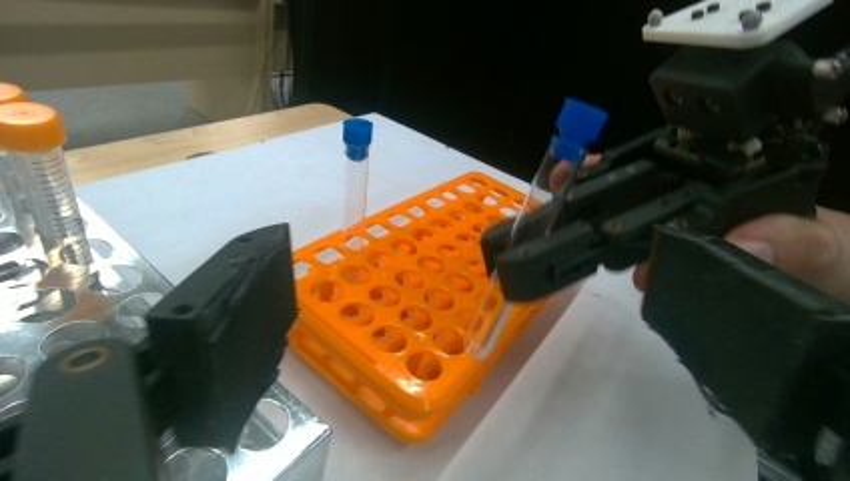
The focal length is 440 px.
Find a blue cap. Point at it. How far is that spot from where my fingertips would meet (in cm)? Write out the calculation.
Where the fingertips would meet: pixel (463, 248), depth ≈ 11.2 cm
Blue cap: pixel (582, 117), depth ≈ 15.7 cm
Ahead = object depth − fingertip depth = 15.7 − 11.2 = 4.5 cm
Right of the fingertips ≈ 4.7 cm
Down from the fingertips ≈ -4.7 cm
Distance = √(ahead² + right² + down²) = √(4.5² + 4.7² + (-4.7)²) = 8.0 cm
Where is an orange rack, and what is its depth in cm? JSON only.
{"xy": [391, 293], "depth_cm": 25.0}
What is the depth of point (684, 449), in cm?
26.0
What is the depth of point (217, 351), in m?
0.07
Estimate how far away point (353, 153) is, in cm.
23.7
